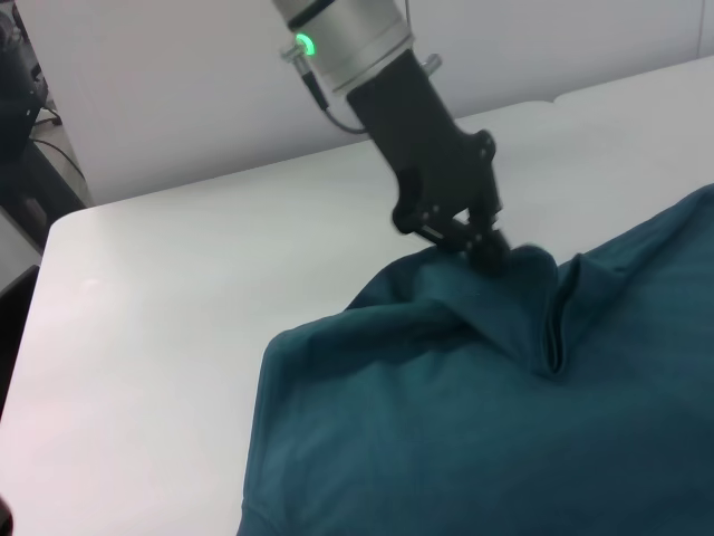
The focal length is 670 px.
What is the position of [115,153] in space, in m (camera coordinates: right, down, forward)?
(-0.278, -0.130, 0.760)

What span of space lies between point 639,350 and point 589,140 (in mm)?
335

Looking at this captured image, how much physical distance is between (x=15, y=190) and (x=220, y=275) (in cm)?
125.5

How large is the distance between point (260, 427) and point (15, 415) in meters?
0.187

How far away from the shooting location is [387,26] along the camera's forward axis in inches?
15.74

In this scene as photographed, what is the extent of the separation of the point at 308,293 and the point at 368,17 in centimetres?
22.5

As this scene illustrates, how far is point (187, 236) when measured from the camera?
0.655 metres

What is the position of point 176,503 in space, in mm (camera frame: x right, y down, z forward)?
(-106, 132, 385)

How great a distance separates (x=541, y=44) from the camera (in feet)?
2.597

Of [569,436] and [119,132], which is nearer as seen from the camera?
[569,436]

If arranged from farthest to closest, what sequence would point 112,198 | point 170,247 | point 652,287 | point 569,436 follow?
1. point 112,198
2. point 170,247
3. point 652,287
4. point 569,436

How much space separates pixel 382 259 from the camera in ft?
1.856

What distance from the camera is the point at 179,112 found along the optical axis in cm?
74.6

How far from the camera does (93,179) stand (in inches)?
30.46

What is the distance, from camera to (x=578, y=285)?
461mm

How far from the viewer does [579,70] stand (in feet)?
2.695

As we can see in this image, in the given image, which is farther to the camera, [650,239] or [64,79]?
[64,79]

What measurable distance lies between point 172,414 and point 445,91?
1.685 ft

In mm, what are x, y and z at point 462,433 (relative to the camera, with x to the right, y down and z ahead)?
(56, 95, 390)

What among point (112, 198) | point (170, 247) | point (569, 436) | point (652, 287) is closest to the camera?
point (569, 436)

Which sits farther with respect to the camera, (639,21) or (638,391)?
(639,21)

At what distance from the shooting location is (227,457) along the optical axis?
1.334ft

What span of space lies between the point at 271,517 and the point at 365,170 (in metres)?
0.436
